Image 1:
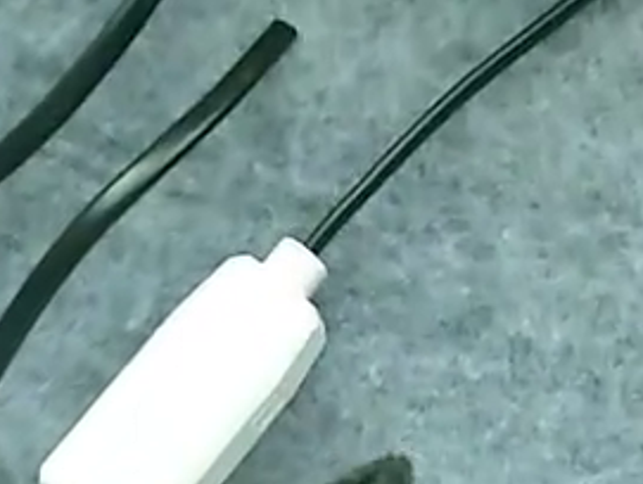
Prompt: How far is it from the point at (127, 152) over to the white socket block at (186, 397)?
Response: 57 mm

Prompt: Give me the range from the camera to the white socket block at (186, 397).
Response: 175 mm

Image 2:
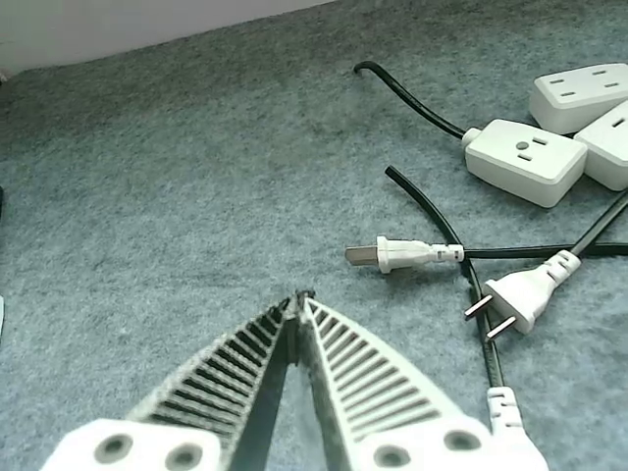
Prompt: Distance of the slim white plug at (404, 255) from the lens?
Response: 199 mm

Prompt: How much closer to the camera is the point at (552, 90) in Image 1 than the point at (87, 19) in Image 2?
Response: 240 mm

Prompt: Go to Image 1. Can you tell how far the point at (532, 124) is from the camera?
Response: 203 mm

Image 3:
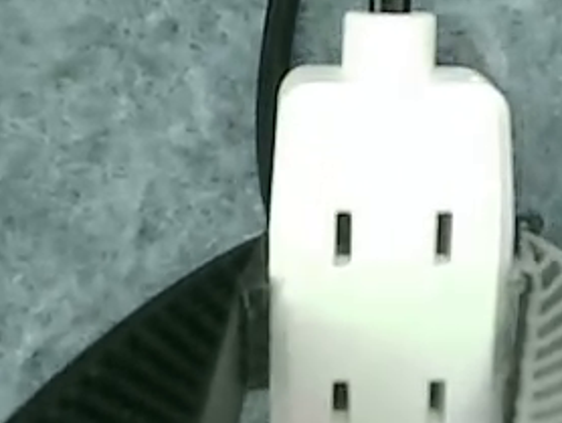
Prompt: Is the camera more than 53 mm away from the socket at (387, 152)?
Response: yes

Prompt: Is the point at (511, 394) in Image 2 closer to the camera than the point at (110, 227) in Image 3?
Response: no

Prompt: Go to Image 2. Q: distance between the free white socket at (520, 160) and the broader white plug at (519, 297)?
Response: 69 mm

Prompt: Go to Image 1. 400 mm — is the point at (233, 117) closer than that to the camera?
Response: yes

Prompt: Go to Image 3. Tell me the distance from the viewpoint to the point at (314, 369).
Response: 119 mm

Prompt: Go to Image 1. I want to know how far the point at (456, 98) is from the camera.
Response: 201 mm

